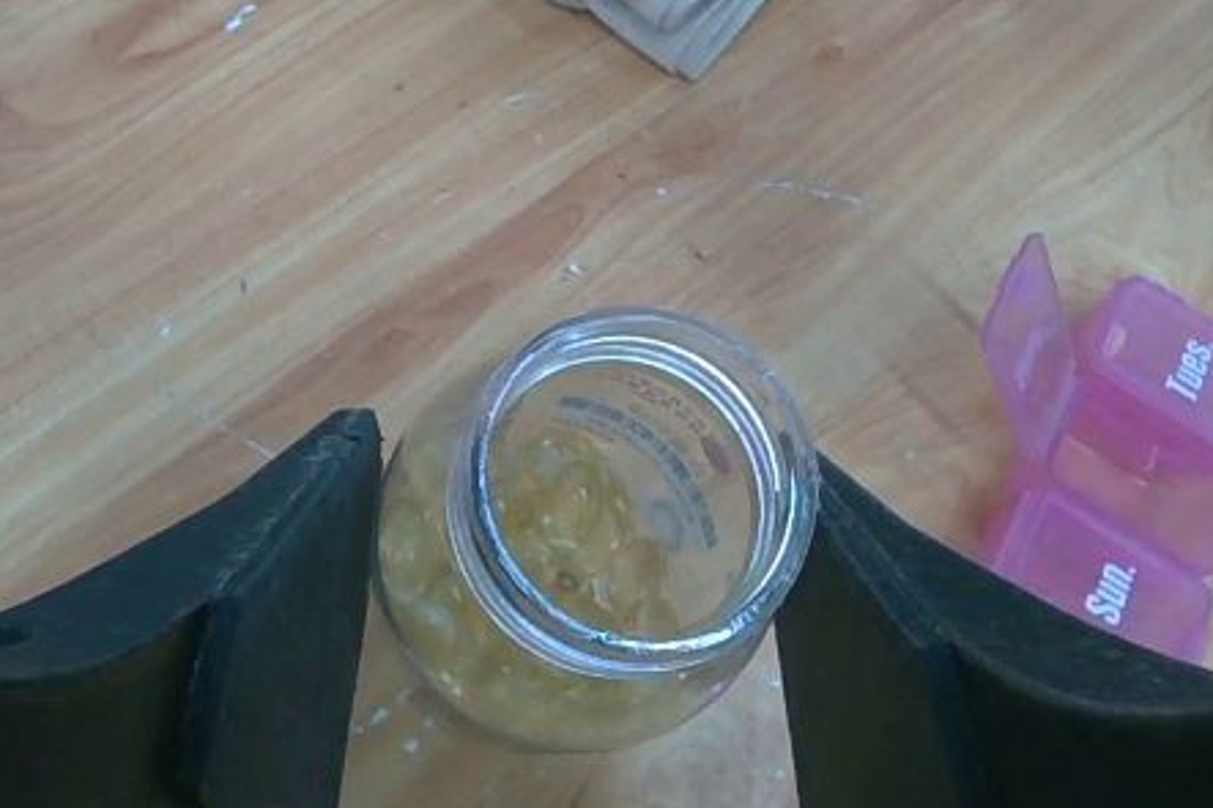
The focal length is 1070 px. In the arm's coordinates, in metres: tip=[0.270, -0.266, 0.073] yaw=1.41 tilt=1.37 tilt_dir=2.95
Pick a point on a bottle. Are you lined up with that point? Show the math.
Bottle: at (601, 508)
Spot straight below the gripper: (578, 452)
Offset right in the image ≈ -0.002 m
Offset up in the image ≈ -0.019 m
Image right, in the arm's axes = (cos(yaw), sin(yaw)) = (cos(1.41), sin(1.41)) = (0.160, 0.987)
Image up, in the arm's axes = (-sin(yaw), cos(yaw)) = (-0.987, 0.160)
Move = offset right · image right + offset up · image up = -0.002 · (0.160, 0.987) + (-0.019) · (-0.987, 0.160) = (0.018, -0.005) m
New position = tip + move = (0.270, -0.266) + (0.018, -0.005) = (0.288, -0.271) m
Distance to move = √(0.018² + (-0.005)²) = 0.019 m
Lined up (within 0.02 m)? 0.019 < 0.02, so yes
